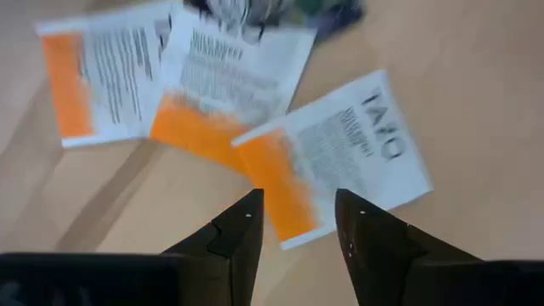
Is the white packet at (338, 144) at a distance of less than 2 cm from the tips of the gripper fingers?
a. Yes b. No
b
